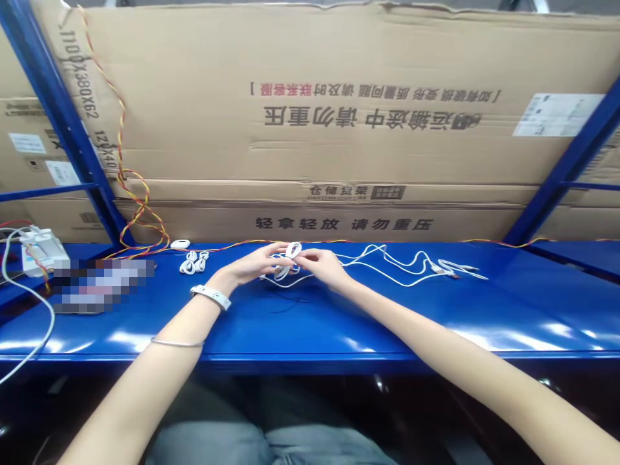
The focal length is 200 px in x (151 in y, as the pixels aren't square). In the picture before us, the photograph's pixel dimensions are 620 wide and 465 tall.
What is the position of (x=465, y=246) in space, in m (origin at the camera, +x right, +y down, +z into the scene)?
(0.451, 0.052, 0.692)

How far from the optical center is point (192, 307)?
0.256 meters

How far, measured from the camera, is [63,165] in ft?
1.340

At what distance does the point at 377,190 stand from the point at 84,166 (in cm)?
69.8

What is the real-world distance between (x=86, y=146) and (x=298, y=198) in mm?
505

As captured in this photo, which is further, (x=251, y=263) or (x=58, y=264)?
(x=58, y=264)

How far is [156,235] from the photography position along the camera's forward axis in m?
0.523

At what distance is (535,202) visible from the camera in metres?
0.661

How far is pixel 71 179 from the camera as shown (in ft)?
1.403

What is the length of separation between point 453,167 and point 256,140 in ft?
1.544

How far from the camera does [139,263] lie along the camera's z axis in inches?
15.98

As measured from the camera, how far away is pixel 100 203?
44.2 cm

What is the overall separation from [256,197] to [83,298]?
0.427 meters

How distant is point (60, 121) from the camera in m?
0.344

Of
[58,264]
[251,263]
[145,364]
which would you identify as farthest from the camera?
[58,264]

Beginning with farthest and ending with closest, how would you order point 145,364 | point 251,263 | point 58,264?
point 58,264
point 251,263
point 145,364

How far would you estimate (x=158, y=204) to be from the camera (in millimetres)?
480

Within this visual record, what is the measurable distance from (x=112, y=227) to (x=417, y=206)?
0.828 metres

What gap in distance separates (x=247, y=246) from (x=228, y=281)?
271 millimetres

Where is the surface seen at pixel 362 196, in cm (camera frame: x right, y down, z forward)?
(12.5, -11.9, 53.9)

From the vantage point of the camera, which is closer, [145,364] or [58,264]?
[145,364]

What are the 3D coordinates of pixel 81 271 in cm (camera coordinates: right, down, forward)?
(-54.9, 12.6, 41.1)
